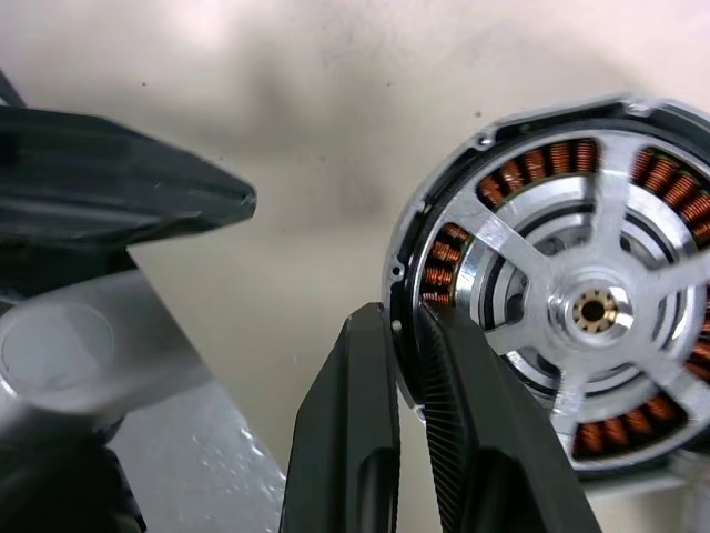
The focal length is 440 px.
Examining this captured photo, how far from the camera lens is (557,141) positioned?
0.088 meters

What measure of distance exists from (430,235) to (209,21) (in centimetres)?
14.3

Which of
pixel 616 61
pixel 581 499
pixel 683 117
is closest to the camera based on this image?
pixel 581 499

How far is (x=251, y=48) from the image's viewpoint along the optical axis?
0.554 ft

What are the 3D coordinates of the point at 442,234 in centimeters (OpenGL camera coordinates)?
(2.0, 0.7, -9.5)

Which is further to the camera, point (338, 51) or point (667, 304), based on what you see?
point (338, 51)

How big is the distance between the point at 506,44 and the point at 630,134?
0.080 m

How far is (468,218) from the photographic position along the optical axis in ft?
0.298

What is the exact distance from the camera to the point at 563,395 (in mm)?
88

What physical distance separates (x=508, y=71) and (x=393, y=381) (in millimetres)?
123

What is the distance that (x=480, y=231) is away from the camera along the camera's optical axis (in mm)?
90

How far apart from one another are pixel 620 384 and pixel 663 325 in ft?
0.048

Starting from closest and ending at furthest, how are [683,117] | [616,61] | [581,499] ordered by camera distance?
1. [581,499]
2. [683,117]
3. [616,61]

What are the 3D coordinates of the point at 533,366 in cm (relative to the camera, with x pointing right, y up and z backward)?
(3.8, -2.1, -9.1)

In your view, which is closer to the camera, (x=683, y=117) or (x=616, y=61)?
(x=683, y=117)

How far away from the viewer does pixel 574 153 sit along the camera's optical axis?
0.290ft

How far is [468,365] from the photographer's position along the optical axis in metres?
0.070

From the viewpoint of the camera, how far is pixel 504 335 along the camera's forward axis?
9.0 cm

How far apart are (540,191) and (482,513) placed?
0.061 meters

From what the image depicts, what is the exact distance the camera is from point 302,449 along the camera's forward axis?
62 millimetres

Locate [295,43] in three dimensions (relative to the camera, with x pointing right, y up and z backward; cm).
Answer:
(-2.1, 8.5, -16.5)

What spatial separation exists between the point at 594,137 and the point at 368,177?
3.13 inches

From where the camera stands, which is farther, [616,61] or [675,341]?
[616,61]
